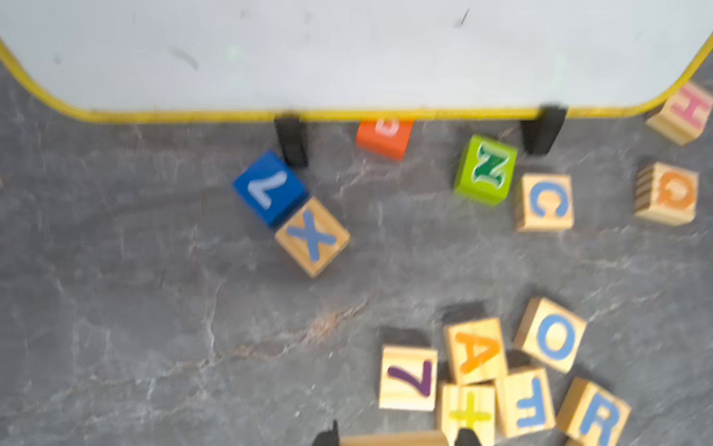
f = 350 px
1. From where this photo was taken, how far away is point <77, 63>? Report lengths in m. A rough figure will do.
0.18 m
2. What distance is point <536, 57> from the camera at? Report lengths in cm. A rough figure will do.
19 cm
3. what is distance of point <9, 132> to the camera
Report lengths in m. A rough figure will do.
0.22 m
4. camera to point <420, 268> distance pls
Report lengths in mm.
206 mm
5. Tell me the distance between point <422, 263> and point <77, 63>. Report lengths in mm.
193 mm
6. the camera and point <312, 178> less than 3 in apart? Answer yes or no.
No
